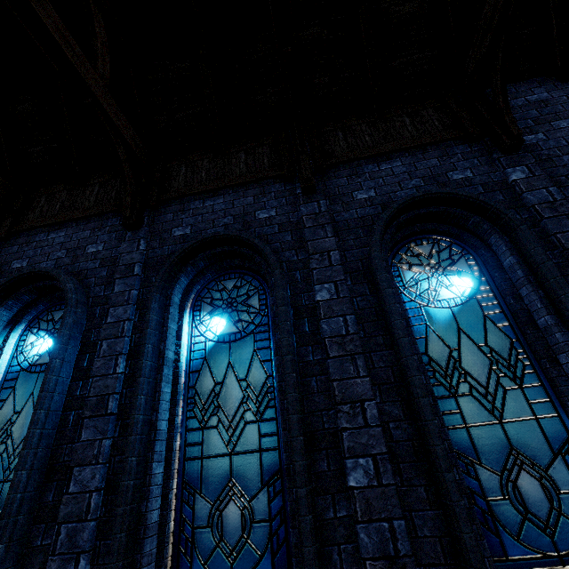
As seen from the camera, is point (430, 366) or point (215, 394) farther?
point (215, 394)

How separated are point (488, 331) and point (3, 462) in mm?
6488

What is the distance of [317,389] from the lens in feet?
10.4

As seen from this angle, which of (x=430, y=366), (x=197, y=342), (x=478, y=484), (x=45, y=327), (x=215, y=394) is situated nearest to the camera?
(x=478, y=484)

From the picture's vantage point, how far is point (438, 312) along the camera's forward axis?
3.74m

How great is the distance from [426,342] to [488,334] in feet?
2.43

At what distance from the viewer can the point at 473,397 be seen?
321 centimetres

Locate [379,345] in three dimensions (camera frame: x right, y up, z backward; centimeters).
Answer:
(109, -70, -328)

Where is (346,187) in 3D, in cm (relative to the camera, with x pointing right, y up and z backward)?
(99, 156, -455)

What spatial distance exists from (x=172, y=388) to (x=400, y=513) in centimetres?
286

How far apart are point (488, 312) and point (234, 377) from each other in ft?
11.1

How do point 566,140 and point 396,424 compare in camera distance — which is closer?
point 396,424

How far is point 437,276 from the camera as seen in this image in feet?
13.0

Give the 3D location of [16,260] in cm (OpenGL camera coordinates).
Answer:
(-475, 42, -504)

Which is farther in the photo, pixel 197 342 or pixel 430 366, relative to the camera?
pixel 197 342

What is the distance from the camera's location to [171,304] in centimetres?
397

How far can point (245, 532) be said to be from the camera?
2.97m

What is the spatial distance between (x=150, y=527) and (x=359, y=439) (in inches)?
87.6

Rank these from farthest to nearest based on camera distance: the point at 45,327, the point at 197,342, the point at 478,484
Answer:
the point at 45,327 > the point at 197,342 > the point at 478,484

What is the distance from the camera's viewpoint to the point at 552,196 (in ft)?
12.3

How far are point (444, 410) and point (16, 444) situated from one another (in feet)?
18.0

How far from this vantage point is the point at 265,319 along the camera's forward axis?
13.5 feet

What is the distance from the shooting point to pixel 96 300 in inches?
169
